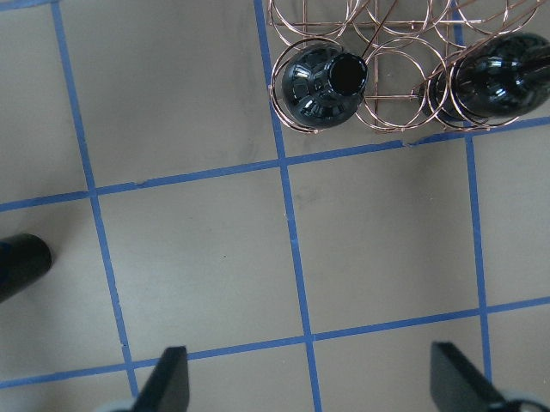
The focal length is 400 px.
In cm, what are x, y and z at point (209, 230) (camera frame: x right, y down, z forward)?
(-8.8, 3.2, 52.0)

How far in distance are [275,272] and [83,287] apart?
0.835ft

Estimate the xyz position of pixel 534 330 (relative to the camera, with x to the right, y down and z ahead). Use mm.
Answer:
(354, 171, 545)

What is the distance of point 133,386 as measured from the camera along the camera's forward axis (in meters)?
0.549

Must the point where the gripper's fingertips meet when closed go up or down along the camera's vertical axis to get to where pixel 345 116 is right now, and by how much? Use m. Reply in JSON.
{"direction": "up", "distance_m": 0.136}

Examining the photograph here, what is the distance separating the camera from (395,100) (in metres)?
0.500

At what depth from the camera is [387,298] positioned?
0.536m

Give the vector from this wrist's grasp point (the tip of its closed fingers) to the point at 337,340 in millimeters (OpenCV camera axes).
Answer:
(70, 125, 383)

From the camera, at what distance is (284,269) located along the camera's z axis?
0.528 m

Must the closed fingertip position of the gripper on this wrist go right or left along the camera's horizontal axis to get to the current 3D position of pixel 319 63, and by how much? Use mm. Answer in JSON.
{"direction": "right", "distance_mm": 23}

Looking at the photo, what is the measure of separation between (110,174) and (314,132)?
0.263m

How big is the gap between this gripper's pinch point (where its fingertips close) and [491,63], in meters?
0.312

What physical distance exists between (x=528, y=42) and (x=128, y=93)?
0.427 m

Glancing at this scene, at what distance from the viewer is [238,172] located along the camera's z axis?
0.510m

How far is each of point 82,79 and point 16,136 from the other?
0.364 feet

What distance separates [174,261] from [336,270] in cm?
21.3

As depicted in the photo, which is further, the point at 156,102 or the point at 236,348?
the point at 236,348

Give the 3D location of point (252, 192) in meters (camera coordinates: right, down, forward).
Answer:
(-0.032, -0.017, 0.514)

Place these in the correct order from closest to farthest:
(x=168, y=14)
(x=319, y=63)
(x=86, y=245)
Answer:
1. (x=319, y=63)
2. (x=168, y=14)
3. (x=86, y=245)

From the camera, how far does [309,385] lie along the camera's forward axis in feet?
1.810

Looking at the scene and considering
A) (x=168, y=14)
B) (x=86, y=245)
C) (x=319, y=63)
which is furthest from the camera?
(x=86, y=245)

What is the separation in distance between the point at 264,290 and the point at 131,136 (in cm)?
26.2

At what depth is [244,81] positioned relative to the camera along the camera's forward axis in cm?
49.4

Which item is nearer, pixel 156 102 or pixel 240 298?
pixel 156 102

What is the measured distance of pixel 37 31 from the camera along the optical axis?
483mm

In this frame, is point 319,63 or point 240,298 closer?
point 319,63

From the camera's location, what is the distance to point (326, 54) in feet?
1.091
